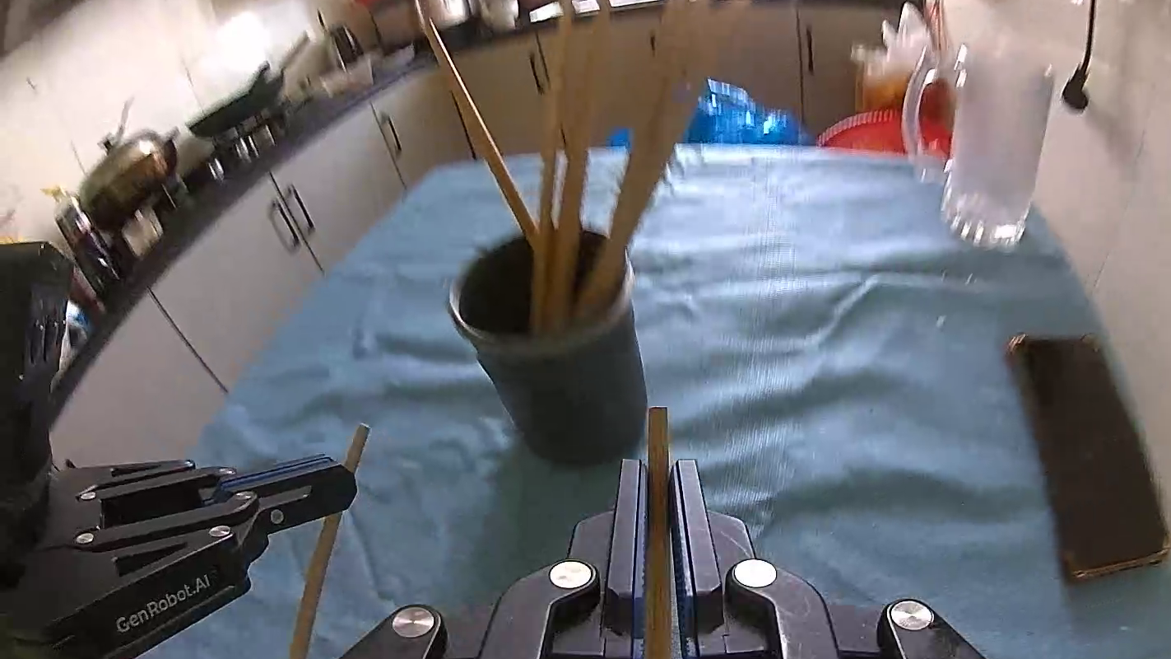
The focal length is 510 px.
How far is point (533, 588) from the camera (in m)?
0.069
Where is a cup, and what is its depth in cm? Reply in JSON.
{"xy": [573, 396], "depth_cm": 22.3}
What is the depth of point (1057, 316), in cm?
27.7
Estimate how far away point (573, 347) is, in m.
0.200
